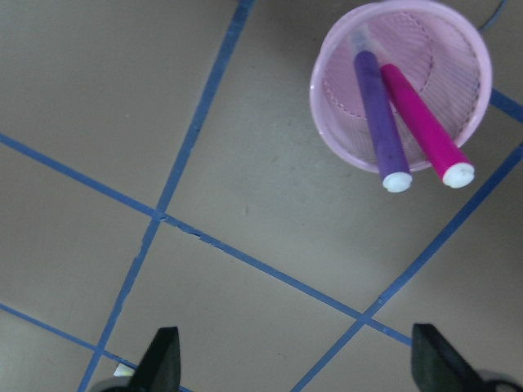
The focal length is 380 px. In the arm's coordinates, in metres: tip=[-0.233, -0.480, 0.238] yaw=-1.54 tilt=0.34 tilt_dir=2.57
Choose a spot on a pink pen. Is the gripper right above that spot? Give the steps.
Pink pen: pixel (421, 122)
Going straight down, the gripper lands at: (323, 165)
Gap right in the picture: about 0.065 m
Gap up in the picture: about 0.067 m
Picture right, in the arm's axes = (cos(yaw), sin(yaw)) = (cos(-1.54), sin(-1.54)) = (0.031, -1.000)
Picture up, in the arm's axes = (-sin(yaw), cos(yaw)) = (1.000, 0.031)
Move = gap right * picture right + gap up * picture up = 0.065 * (0.031, -1.000) + 0.067 * (1.000, 0.031) = (0.069, -0.063) m
New position = tip + move = (-0.233, -0.480) + (0.069, -0.063) = (-0.164, -0.543) m
Length of the move = sqrt(0.069^2 + (-0.063)^2) = 0.093 m
Lined up (within 0.02 m)? 0.093 >= 0.02, so no
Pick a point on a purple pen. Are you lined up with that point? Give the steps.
Purple pen: pixel (378, 115)
Going straight down, the gripper lands at: (323, 165)
Gap right in the picture: about 0.038 m
Gap up in the picture: about 0.070 m
Picture right, in the arm's axes = (cos(yaw), sin(yaw)) = (cos(-1.54), sin(-1.54)) = (0.031, -1.000)
Picture up, in the arm's axes = (-sin(yaw), cos(yaw)) = (1.000, 0.031)
Move = gap right * picture right + gap up * picture up = 0.038 * (0.031, -1.000) + 0.070 * (1.000, 0.031) = (0.071, -0.036) m
New position = tip + move = (-0.233, -0.480) + (0.071, -0.036) = (-0.162, -0.516) m
Length of the move = sqrt(0.071^2 + (-0.036)^2) = 0.080 m
Lined up (within 0.02 m)? 0.080 >= 0.02, so no
